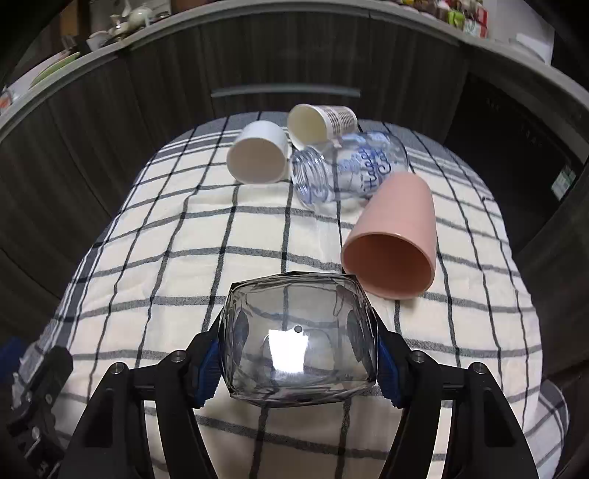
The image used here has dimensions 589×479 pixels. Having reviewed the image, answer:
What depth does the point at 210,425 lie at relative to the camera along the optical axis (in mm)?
121

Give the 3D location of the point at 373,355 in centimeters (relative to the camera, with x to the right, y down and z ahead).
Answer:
(3.0, 4.1, 8.0)

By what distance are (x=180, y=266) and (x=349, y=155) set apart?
0.193 m

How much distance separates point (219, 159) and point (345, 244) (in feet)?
0.789

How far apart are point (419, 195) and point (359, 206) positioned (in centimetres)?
8.4

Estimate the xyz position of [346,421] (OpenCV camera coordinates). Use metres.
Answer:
(0.034, 0.120, 0.125)

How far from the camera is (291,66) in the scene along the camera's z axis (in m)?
0.613

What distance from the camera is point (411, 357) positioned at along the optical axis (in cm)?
7.1

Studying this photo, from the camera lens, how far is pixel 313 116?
25.1 centimetres

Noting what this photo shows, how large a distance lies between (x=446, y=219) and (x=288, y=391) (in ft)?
0.879

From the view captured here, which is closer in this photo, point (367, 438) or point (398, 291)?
point (367, 438)

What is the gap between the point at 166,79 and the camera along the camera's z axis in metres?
0.603

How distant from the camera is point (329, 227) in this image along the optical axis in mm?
225

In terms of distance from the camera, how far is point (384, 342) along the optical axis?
82 millimetres

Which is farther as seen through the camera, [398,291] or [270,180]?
[270,180]

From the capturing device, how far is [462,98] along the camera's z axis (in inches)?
21.27

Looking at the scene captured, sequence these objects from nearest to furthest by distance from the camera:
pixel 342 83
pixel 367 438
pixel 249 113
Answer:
pixel 367 438 → pixel 249 113 → pixel 342 83

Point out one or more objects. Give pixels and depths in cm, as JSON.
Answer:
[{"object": "pink cup", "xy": [392, 244], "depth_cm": 18.9}]
